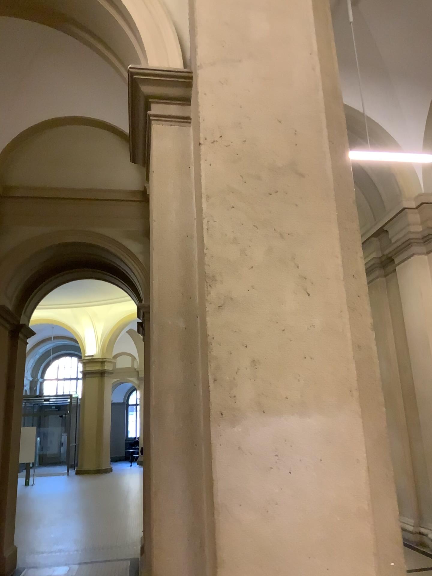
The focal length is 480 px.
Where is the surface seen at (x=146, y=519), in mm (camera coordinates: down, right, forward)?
(846, -245, 1704)

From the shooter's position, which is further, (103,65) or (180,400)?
(103,65)

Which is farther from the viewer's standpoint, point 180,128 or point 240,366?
point 180,128

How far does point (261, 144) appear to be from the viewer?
6.31 feet

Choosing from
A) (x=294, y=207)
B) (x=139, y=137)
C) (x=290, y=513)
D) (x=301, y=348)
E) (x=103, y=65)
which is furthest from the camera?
(x=103, y=65)

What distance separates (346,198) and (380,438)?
3.21 ft

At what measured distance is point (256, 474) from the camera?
156 centimetres

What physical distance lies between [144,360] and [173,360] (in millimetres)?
111

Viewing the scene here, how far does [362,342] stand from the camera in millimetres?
1937

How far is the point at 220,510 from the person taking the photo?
1.51 m

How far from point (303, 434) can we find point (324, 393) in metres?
0.16

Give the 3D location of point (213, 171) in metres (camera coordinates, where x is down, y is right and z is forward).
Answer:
(-0.43, -0.01, 1.87)

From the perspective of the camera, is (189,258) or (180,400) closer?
(180,400)

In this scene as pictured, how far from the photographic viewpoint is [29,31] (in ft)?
9.18

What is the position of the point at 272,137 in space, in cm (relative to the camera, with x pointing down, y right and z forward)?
(-58, 23, 194)

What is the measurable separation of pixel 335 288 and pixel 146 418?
0.85 meters

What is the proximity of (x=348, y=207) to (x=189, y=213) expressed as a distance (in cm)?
69

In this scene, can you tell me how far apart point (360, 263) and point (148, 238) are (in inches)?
36.2

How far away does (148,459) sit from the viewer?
1716 millimetres

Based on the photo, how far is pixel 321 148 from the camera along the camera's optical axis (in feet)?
6.45

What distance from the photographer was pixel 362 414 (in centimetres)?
175

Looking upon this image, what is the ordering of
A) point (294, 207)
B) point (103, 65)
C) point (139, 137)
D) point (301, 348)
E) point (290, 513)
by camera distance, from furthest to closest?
point (103, 65)
point (139, 137)
point (294, 207)
point (301, 348)
point (290, 513)

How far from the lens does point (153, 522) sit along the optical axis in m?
1.69
